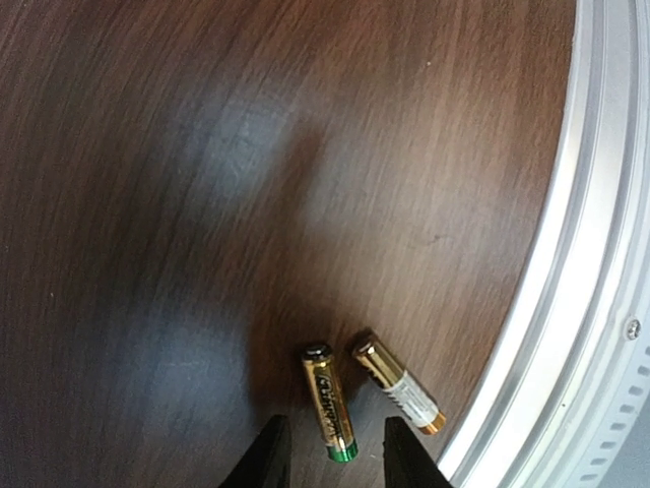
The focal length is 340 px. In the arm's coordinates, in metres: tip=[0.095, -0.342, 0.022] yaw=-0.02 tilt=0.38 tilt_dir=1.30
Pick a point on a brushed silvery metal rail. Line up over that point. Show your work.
Brushed silvery metal rail: pixel (546, 383)
Spot straight below the gripper: (334, 417)
Gap right in the picture ≈ 0.092 m
Gap up in the picture ≈ -0.003 m
Picture right, in the arm's axes = (cos(yaw), sin(yaw)) = (cos(-0.02), sin(-0.02)) = (1.000, -0.020)
Picture up, in the arm's axes = (-sin(yaw), cos(yaw)) = (0.020, 1.000)
Move = gap right × picture right + gap up × picture up = 0.092 × (1.000, -0.020) + (-0.003) × (0.020, 1.000) = (0.092, -0.005) m
Target = tip + move = (0.095, -0.342) + (0.092, -0.005) = (0.187, -0.347) m
Distance to move = √(0.092² + (-0.005)²) = 0.092 m
Already lined up (within 0.02 m)? 0.092 ≥ 0.02, so no
